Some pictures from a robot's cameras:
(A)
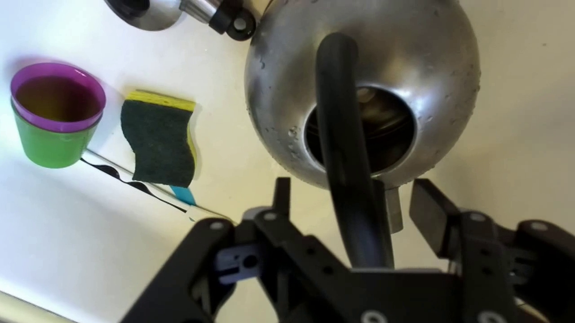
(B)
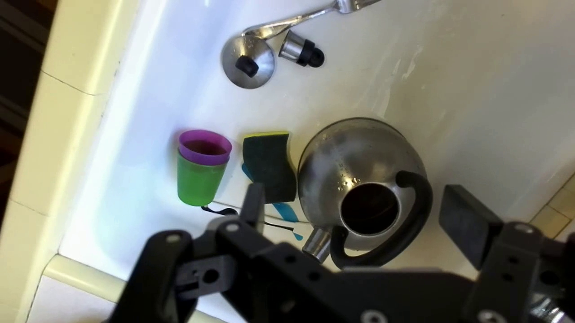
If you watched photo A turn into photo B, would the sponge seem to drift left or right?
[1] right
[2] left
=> 1
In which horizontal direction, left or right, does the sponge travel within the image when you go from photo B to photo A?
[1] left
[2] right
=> 1
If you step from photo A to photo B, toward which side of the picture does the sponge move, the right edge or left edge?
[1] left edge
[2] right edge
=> 2
